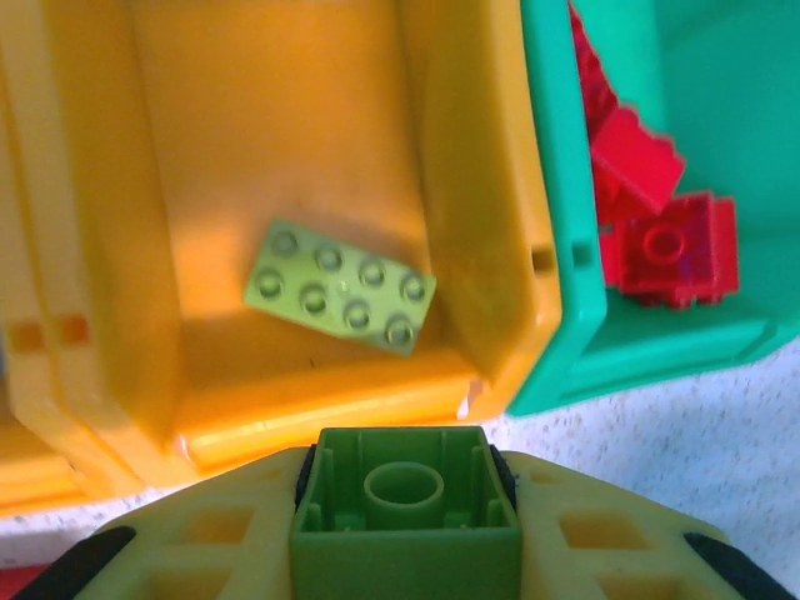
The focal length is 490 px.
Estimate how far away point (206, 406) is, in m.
0.15
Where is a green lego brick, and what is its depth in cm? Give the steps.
Pixel: (318, 281)
Endpoints: (257, 260), (423, 320)
Apparent span = √((423 - 257)² + (320 - 260)²) = 177 px
Real span ≈ 6.2 cm
Distance = focal length · real span / apparent span = 490 · 6.2 / 177 = 17.2 cm
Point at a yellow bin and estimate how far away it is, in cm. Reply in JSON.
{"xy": [181, 124], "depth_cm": 17.7}
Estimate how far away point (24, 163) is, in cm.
10.0
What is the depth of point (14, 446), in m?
0.13
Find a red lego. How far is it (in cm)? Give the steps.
Pixel: (638, 168)
Endpoints: (632, 111), (643, 215)
Apparent span = √((643 - 632)² + (215 - 111)²) = 105 px
Real span ≈ 3.2 cm
Distance = focal length · real span / apparent span = 490 · 3.2 / 105 = 14.9 cm
